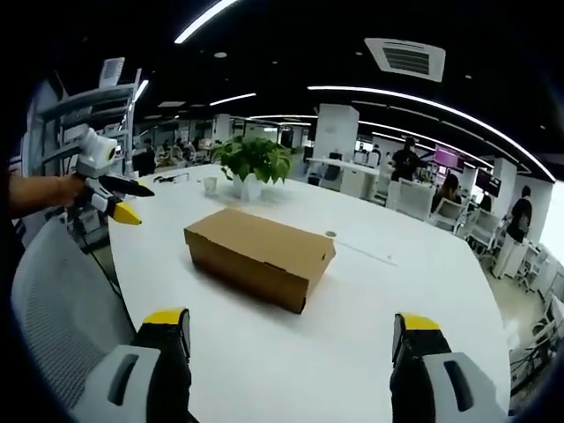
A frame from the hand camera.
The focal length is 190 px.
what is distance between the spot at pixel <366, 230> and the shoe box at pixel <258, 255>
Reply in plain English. 1.7 feet or so.
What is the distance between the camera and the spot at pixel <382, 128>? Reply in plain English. Approximately 16.7 feet.
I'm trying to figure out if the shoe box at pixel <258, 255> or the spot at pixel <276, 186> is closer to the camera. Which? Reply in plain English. I'd say the shoe box at pixel <258, 255>.
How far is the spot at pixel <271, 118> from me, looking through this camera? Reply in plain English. Close to 17.7 feet.
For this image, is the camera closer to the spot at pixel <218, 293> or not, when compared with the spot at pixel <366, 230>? yes
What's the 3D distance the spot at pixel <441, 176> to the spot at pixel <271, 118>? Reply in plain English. About 17.1 feet apart.
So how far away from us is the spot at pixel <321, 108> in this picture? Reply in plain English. It's roughly 16.1 feet from the lens.
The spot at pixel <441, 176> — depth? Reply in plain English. About 8.0 feet from the camera.
